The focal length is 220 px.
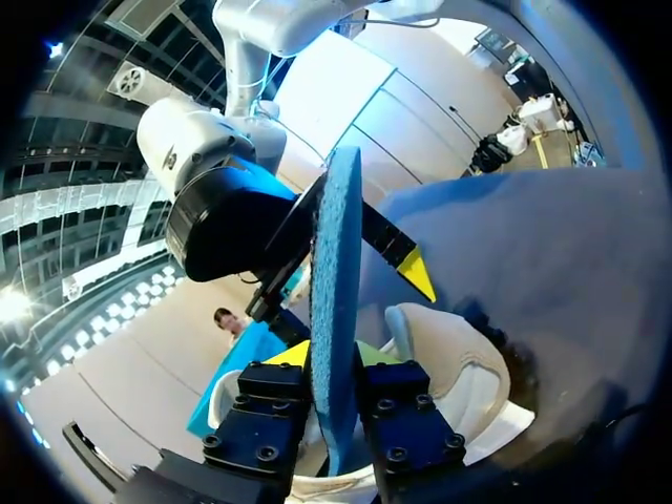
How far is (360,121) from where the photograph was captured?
71.72 inches

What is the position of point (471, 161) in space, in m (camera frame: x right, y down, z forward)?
(1.436, -1.002, 1.837)

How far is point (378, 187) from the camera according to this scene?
6.712ft

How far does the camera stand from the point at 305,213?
0.493 ft

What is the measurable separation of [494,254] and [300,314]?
2.331 feet

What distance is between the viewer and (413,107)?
1.727m

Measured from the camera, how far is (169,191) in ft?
0.489

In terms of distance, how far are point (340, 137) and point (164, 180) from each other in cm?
162.5

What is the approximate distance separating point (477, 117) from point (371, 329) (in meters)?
2.521

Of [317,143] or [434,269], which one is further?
[317,143]

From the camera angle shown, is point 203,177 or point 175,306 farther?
point 175,306

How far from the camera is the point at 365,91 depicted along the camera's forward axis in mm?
1207

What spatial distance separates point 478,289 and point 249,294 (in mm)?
2746

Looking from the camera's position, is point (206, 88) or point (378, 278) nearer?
point (378, 278)

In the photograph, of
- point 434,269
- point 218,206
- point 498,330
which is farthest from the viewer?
point 434,269

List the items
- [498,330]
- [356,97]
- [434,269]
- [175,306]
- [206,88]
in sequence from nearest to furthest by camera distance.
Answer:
[498,330], [434,269], [356,97], [175,306], [206,88]

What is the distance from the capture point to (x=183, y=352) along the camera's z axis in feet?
5.732

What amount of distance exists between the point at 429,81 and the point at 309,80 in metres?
1.297

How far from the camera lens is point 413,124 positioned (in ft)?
5.830

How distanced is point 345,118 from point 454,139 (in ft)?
3.958

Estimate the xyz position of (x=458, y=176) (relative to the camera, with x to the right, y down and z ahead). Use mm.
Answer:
(1268, -821, 1913)

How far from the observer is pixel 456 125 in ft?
5.655

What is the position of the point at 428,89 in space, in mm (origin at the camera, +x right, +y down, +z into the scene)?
(956, -1692, 1619)
